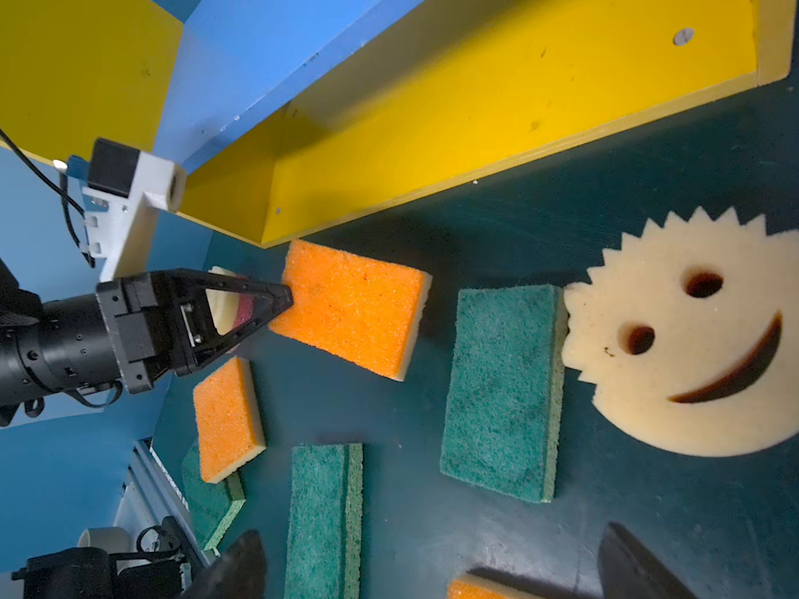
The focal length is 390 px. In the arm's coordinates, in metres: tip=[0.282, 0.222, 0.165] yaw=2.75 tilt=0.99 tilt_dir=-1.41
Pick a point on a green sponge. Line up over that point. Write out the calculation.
Green sponge: pixel (511, 323)
Where the gripper would land: (604, 498)
Offset right in the picture ≈ -0.034 m
Offset up in the picture ≈ 0.093 m
Picture right, in the arm's axes = (cos(yaw), sin(yaw)) = (cos(2.75), sin(2.75)) = (-0.924, 0.382)
Picture up, in the arm's axes = (-sin(yaw), cos(yaw)) = (-0.382, -0.924)
Move = offset right · picture right + offset up · picture up = -0.034 · (-0.924, 0.382) + 0.093 · (-0.382, -0.924) = (-0.004, -0.099) m
Goal = tip + move = (0.282, 0.222) + (-0.004, -0.099) = (0.278, 0.123) m
Length of the move = √((-0.004)² + (-0.099)²) = 0.099 m
Lined up before moving (within 0.02 m)? 0.099 ≥ 0.02, so no
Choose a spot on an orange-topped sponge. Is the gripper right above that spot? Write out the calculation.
Orange-topped sponge: pixel (359, 298)
Where the gripper would land: (604, 498)
Offset right in the picture ≈ -0.117 m
Offset up in the picture ≈ 0.114 m
Picture right, in the arm's axes = (cos(yaw), sin(yaw)) = (cos(2.75), sin(2.75)) = (-0.924, 0.382)
Picture up, in the arm's axes = (-sin(yaw), cos(yaw)) = (-0.382, -0.924)
Move = offset right · picture right + offset up · picture up = -0.117 · (-0.924, 0.382) + 0.114 · (-0.382, -0.924) = (0.065, -0.150) m
Goal = tip + move = (0.282, 0.222) + (0.065, -0.150) = (0.347, 0.072) m
Length of the move = √(0.065² + (-0.150)²) = 0.163 m
Lined up (within 0.02 m)? 0.163 ≥ 0.02, so no
